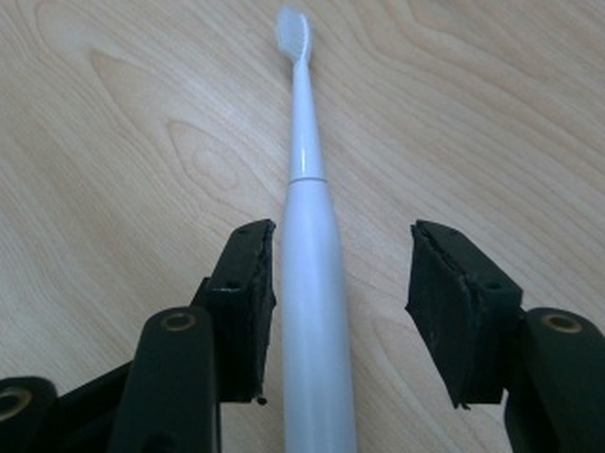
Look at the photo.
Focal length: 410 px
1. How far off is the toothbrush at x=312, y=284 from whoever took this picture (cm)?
Approximately 15.5 centimetres.
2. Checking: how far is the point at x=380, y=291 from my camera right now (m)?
Approximately 0.168 metres.
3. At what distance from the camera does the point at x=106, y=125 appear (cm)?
Approximately 19.0 centimetres.
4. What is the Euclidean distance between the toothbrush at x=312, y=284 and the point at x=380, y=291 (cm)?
Approximately 3.2 centimetres.
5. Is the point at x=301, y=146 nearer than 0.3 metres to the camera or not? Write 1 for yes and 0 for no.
1
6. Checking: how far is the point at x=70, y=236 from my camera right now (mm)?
Approximately 178 millimetres.
